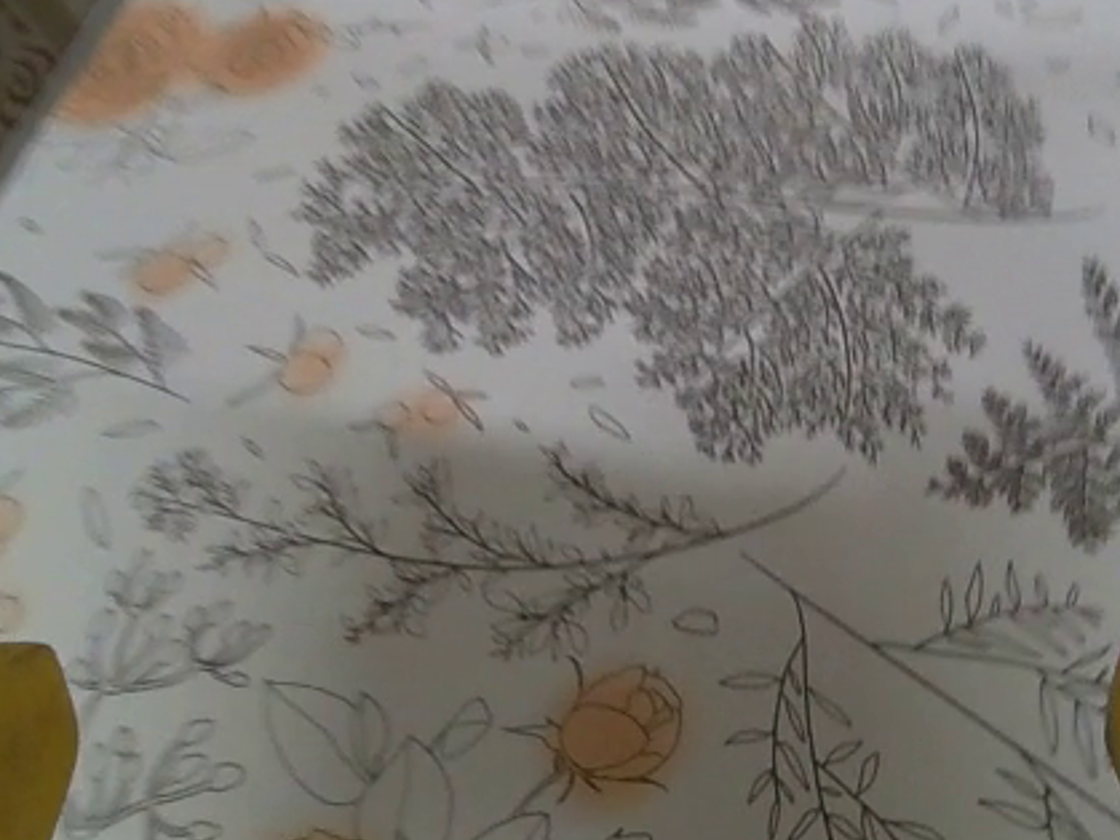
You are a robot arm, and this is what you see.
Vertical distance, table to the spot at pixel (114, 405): 0 mm
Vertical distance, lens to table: 168 mm
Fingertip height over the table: 72 mm
